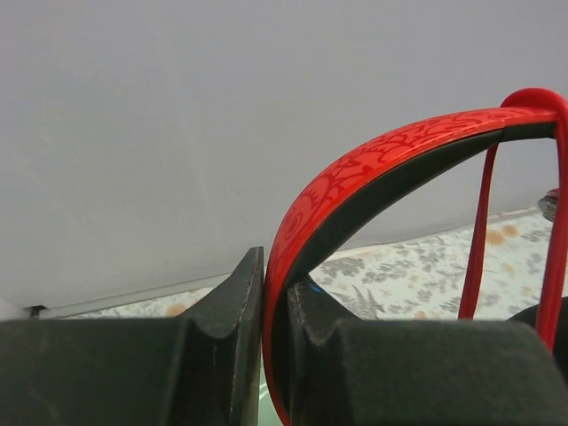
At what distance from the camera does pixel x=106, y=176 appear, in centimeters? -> 43.7 cm
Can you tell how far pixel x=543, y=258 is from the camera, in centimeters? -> 63.9 cm
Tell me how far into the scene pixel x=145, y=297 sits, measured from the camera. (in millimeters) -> 630 mm
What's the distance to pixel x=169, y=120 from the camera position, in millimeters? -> 397 mm
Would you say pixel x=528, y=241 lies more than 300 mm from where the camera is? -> yes
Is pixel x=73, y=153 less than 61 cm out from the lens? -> yes
